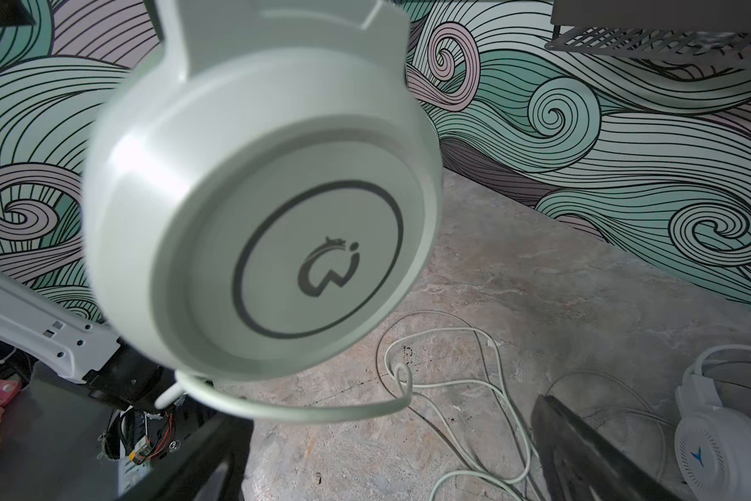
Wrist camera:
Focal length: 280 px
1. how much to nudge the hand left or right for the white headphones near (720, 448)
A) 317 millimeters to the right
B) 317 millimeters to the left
A
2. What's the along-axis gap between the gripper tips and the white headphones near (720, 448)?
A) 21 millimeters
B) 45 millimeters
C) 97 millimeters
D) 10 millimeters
C
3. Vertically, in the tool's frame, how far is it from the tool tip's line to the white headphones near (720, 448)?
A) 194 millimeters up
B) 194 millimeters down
B
